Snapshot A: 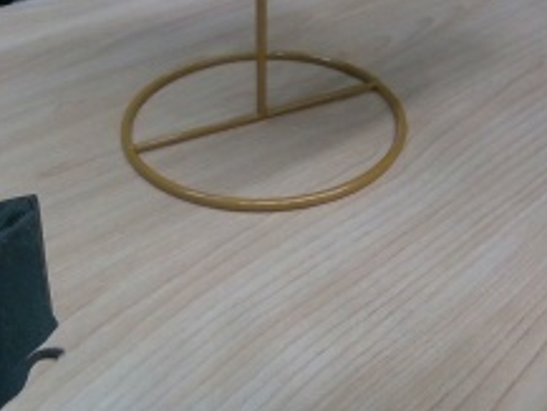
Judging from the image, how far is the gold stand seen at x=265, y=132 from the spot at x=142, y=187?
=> The estimated distance from the spot at x=142, y=187 to the gold stand seen at x=265, y=132 is 7.7 cm.
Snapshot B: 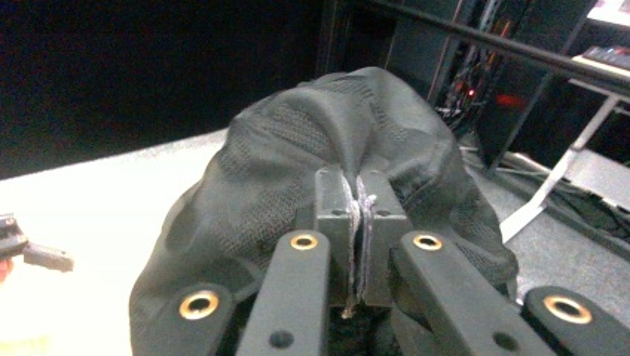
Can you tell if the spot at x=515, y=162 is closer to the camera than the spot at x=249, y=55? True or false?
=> False
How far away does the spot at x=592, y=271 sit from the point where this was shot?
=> The spot at x=592, y=271 lies at roughly 131.0 cm from the camera.
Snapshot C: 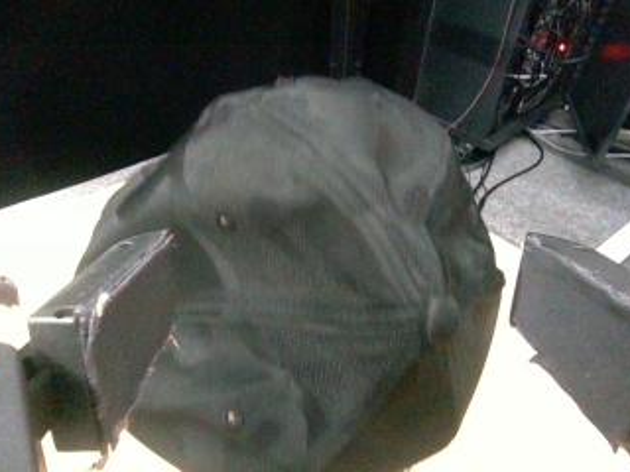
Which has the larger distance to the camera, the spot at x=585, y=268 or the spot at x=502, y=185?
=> When the spot at x=585, y=268 and the spot at x=502, y=185 are compared by camera distance, the farther is the spot at x=502, y=185.
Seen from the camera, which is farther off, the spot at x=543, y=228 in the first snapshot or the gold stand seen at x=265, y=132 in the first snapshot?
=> Between the spot at x=543, y=228 in the first snapshot and the gold stand seen at x=265, y=132 in the first snapshot, the object deeper in the scene is the gold stand seen at x=265, y=132 in the first snapshot.
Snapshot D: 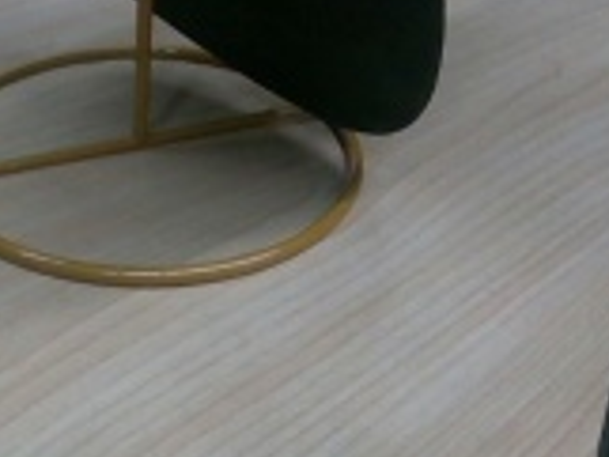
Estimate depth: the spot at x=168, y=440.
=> The camera is separated from the spot at x=168, y=440 by 19.9 cm.
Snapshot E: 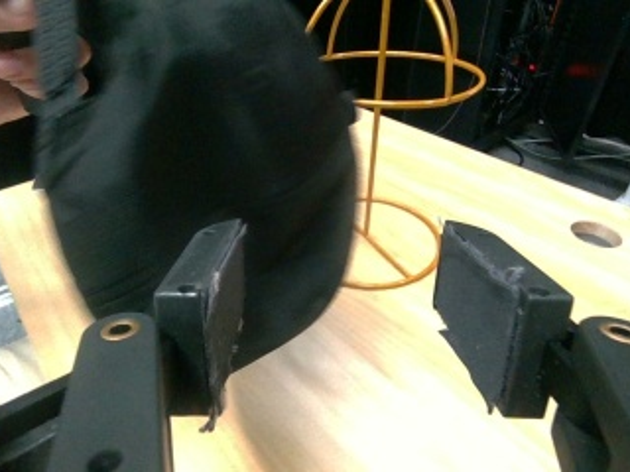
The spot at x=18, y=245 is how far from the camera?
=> The spot at x=18, y=245 has a depth from the camera of 45.0 cm.
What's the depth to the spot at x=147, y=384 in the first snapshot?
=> The spot at x=147, y=384 in the first snapshot has a depth from the camera of 18.9 cm.
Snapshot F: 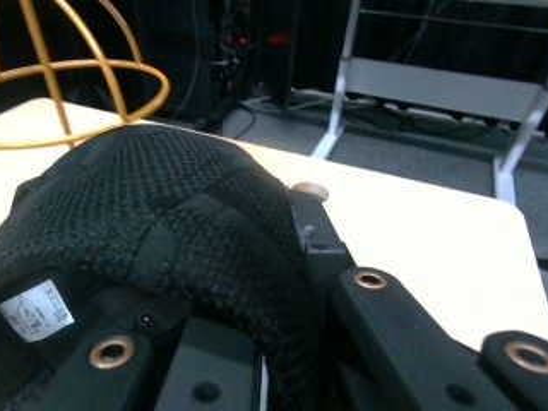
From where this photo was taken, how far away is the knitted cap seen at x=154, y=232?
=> The estimated depth of the knitted cap seen at x=154, y=232 from the camera is 6.3 cm.
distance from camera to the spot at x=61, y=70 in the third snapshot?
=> The picture puts the spot at x=61, y=70 in the third snapshot at a depth of 103.9 cm.
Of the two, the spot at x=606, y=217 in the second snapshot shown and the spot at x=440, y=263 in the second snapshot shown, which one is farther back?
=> Of the pair the spot at x=606, y=217 in the second snapshot shown and the spot at x=440, y=263 in the second snapshot shown, the one farther out is the spot at x=606, y=217 in the second snapshot shown.
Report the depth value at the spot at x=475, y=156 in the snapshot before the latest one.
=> Looking through the camera, the spot at x=475, y=156 in the snapshot before the latest one is about 63.5 cm away.
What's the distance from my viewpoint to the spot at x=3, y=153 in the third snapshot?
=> Seen from the camera, the spot at x=3, y=153 in the third snapshot lies at a depth of 108.3 cm.
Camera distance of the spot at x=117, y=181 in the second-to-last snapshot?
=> The spot at x=117, y=181 in the second-to-last snapshot appears at a camera distance of 16.3 cm.
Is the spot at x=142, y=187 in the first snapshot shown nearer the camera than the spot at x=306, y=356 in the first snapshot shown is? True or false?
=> False
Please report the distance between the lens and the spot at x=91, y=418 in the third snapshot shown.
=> The spot at x=91, y=418 in the third snapshot shown is at a depth of 6.5 cm.
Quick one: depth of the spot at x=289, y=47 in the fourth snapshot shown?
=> The estimated depth of the spot at x=289, y=47 in the fourth snapshot shown from the camera is 26.2 cm.
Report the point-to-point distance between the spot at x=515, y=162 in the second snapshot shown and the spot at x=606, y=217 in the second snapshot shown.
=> The distance from the spot at x=515, y=162 in the second snapshot shown to the spot at x=606, y=217 in the second snapshot shown is 49.0 cm.
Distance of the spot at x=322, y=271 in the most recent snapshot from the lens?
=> Relative to the camera, the spot at x=322, y=271 in the most recent snapshot sits at a depth of 8.2 cm.
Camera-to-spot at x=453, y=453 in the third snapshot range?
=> The depth at the spot at x=453, y=453 in the third snapshot is 30.8 cm.
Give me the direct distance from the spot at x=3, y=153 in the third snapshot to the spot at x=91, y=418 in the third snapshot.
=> The direct distance between the spot at x=3, y=153 in the third snapshot and the spot at x=91, y=418 in the third snapshot works out to 130.6 cm.
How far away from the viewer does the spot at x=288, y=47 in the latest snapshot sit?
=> The distance between the lens and the spot at x=288, y=47 in the latest snapshot is 162.7 cm.
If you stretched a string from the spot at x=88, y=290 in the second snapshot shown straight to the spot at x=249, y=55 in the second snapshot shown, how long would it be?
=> In the real scene, the spot at x=88, y=290 in the second snapshot shown and the spot at x=249, y=55 in the second snapshot shown are separated by 107.7 cm, point to point.
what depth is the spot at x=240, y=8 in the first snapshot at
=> The estimated depth of the spot at x=240, y=8 in the first snapshot from the camera is 44.3 cm.
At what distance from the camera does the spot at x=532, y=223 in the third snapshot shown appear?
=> The spot at x=532, y=223 in the third snapshot shown is at a depth of 141.8 cm.
